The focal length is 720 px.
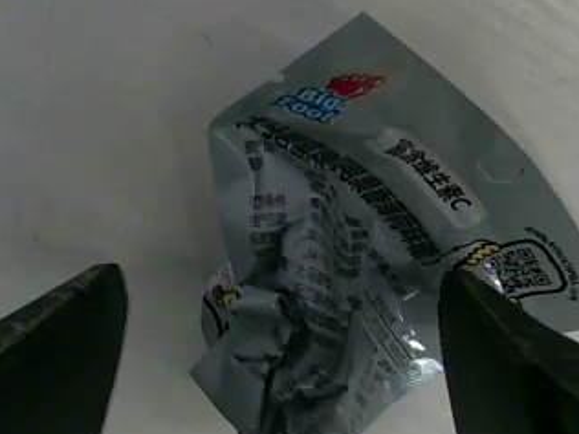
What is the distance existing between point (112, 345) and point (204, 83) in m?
0.054

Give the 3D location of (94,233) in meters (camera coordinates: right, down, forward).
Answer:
(-0.042, 0.003, 0.155)

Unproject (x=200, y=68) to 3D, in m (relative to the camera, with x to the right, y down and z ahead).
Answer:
(-0.017, -0.029, 0.139)

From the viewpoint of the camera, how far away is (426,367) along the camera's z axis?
148mm

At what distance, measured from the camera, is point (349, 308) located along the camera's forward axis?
13.6cm

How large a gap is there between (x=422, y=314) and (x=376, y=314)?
0.035ft

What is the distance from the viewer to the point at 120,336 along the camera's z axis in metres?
0.145

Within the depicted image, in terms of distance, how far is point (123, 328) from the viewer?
0.149 meters

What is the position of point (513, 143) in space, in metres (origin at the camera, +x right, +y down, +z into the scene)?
(0.044, -0.014, 0.141)

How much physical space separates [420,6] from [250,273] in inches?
2.33

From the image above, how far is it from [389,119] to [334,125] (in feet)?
0.034

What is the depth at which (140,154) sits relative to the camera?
0.147m

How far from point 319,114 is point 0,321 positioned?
2.53 inches

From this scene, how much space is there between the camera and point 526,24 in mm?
133

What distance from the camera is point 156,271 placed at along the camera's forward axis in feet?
0.518

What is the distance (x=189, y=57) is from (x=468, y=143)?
5.6 centimetres

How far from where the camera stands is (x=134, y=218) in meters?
0.153

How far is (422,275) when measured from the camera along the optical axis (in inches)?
5.50
